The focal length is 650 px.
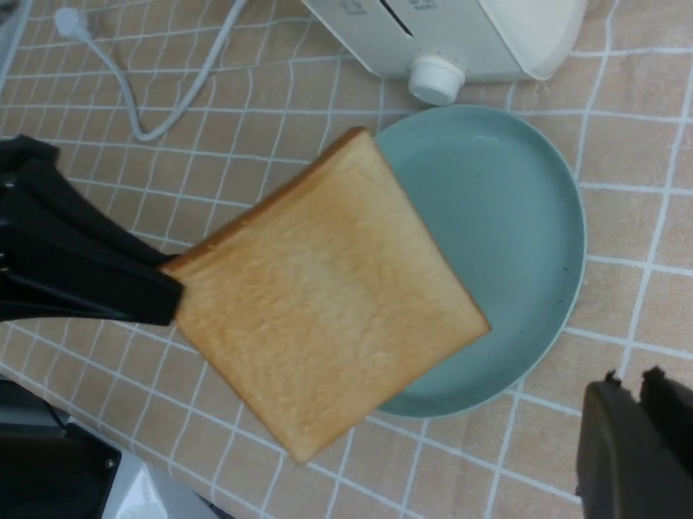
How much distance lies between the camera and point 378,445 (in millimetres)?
385

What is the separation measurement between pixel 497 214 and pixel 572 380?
104 millimetres

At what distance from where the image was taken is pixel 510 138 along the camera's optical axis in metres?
0.376

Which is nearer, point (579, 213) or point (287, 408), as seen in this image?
point (287, 408)

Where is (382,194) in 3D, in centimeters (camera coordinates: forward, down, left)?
(27.7, -2.7, -1.5)

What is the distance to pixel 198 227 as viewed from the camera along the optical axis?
0.543 meters

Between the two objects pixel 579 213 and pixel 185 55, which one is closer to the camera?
pixel 579 213

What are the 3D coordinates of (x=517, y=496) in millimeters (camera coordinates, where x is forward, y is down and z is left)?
(327, 120, -87)

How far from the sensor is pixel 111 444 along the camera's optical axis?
21.39 inches

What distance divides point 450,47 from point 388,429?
0.218 meters

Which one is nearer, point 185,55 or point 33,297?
point 33,297

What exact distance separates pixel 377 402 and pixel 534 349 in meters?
0.094

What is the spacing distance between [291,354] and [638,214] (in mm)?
188

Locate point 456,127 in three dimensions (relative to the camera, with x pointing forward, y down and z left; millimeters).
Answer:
(399, -81, -67)

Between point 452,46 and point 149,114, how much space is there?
14.84 inches

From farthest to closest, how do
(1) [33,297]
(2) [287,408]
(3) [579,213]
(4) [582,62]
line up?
(4) [582,62] > (3) [579,213] > (2) [287,408] > (1) [33,297]

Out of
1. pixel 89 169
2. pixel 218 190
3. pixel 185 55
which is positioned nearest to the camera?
pixel 218 190

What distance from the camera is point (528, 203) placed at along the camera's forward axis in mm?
364

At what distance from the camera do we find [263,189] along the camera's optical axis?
1.667ft

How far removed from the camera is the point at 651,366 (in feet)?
1.003

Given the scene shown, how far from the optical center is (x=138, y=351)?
0.547 meters

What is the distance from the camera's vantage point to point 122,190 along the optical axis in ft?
2.053

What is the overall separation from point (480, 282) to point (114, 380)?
1.118ft
